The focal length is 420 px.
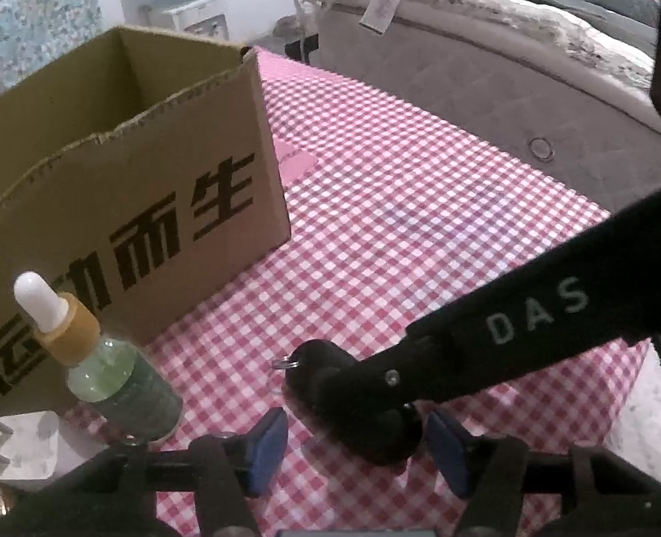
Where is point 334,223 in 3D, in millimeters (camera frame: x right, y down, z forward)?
(2, -25, 232)

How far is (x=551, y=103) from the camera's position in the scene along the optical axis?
1.385ft

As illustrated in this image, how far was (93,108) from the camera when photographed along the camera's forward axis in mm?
274

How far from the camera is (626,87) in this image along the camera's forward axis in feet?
1.063

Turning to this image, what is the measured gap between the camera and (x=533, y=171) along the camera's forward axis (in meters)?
0.256

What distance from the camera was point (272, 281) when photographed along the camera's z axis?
0.685ft

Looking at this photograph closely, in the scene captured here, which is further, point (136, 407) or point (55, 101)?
point (55, 101)

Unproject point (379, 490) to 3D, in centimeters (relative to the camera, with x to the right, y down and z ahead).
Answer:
(1.8, 8.2, 13.9)

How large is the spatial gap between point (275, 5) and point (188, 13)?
54.7 cm

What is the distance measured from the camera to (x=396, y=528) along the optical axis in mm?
129

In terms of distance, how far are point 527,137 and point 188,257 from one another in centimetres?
46.9

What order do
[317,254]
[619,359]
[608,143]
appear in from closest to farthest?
[619,359] → [317,254] → [608,143]

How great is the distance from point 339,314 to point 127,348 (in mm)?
97

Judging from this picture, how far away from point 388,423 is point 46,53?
5.699ft

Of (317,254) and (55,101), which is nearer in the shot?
(317,254)

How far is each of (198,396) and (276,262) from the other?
0.080 meters

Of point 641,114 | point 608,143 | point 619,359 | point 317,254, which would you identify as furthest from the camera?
point 608,143

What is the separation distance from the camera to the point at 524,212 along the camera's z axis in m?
0.228

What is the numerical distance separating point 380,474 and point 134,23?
1.805 metres

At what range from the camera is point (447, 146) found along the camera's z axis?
0.275 metres

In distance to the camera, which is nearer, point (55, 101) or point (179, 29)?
point (55, 101)

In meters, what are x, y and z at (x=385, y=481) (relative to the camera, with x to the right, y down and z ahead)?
(0.020, 0.080, 0.141)

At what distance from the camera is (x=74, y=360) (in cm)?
11.2
